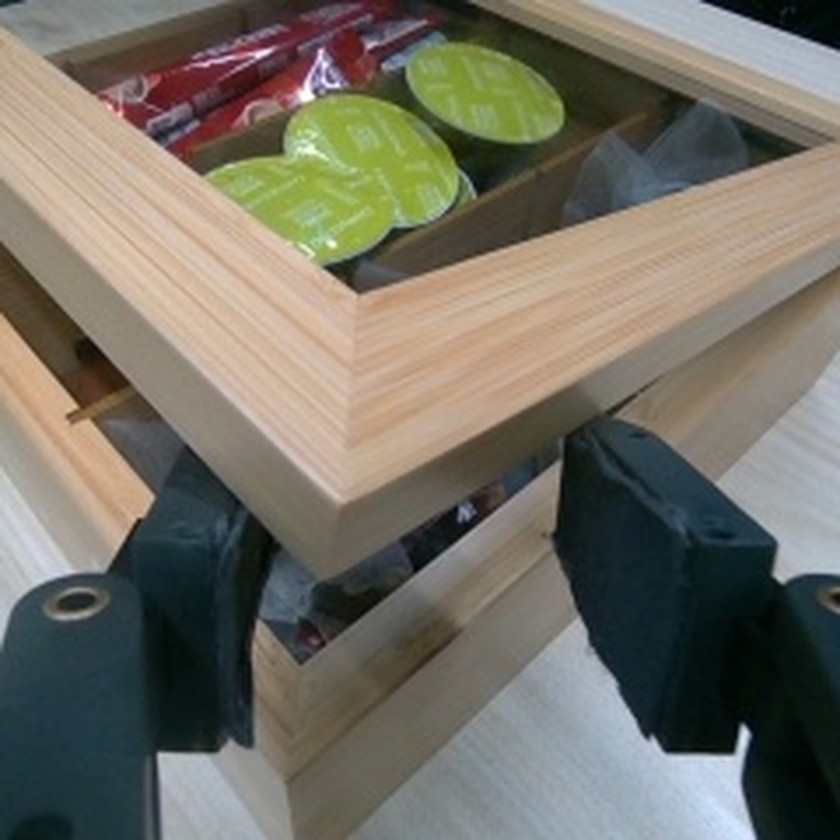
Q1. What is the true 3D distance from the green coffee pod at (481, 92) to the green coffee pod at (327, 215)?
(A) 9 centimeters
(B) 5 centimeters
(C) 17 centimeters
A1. A

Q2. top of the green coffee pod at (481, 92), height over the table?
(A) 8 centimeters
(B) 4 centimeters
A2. A

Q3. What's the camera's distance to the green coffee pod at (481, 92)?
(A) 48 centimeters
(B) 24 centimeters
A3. B

